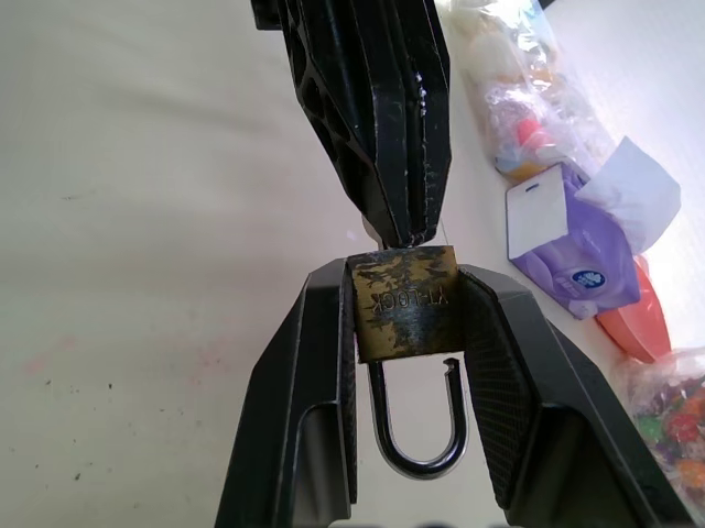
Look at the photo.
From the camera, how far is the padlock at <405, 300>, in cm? ~9.2 centimeters.
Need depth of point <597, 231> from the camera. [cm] ~34.2 centimeters.
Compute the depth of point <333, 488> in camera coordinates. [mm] ~64 millimeters.
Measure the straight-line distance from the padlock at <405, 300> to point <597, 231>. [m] ~0.314 meters.
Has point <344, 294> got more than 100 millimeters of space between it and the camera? No.
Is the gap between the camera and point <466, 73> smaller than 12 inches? No.
